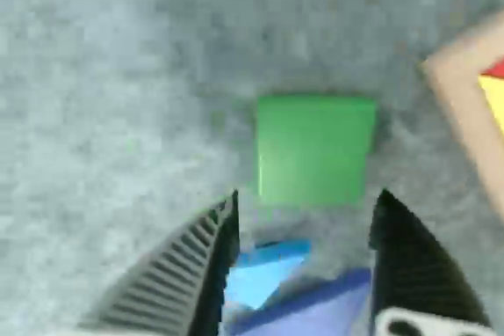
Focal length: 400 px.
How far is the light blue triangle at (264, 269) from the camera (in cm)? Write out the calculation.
Real size ≈ 1.7 cm
Opposite edges: (247, 252), (279, 284)
Apparent size = √((279 − 247)² + (284 − 252)²) = 45 px
Depth = focal length × real size / apparent size = 400 × 1.7 / 45 = 15.1 cm
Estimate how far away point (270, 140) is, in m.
0.12
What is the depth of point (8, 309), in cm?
16.1
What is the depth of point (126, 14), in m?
0.11
